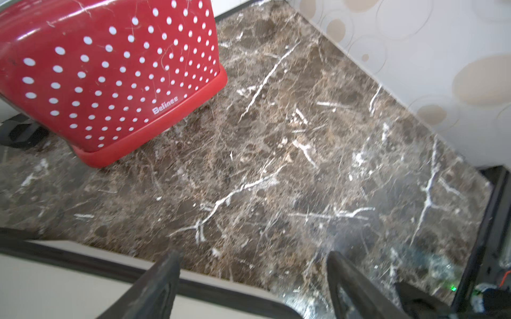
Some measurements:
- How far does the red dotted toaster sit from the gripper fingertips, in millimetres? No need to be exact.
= 235
